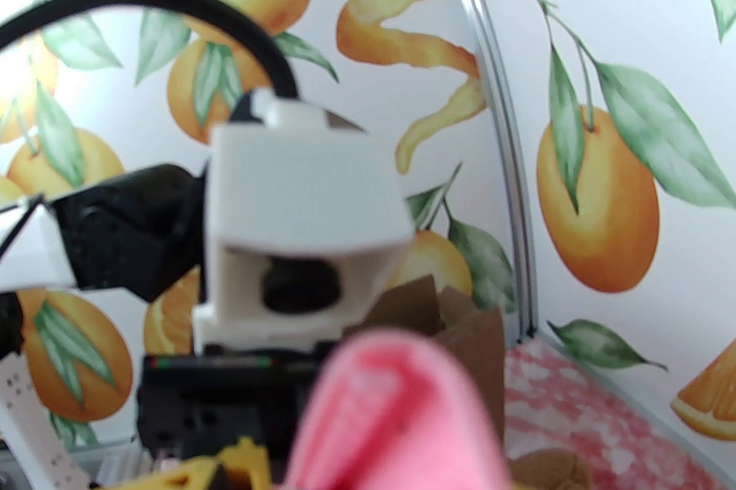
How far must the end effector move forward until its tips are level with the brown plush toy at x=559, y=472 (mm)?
141 mm
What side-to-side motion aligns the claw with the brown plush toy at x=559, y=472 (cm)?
right by 22.4 cm
